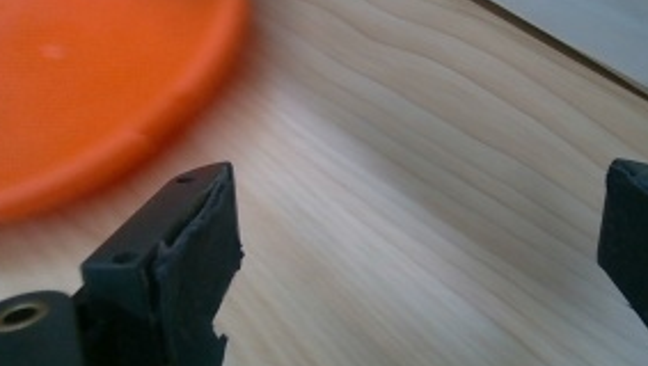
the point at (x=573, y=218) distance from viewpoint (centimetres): 13.5
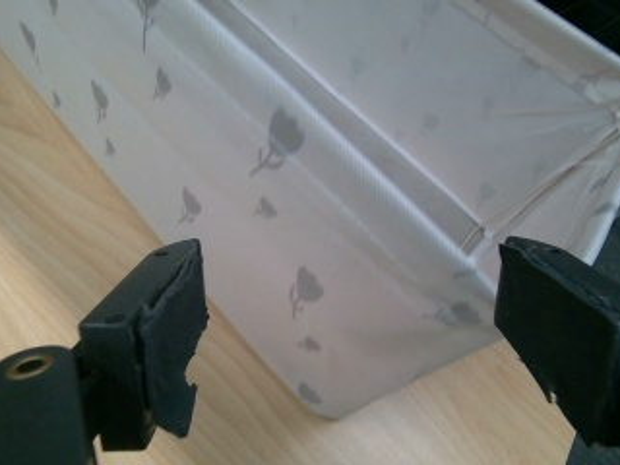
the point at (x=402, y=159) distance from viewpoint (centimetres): 45.8
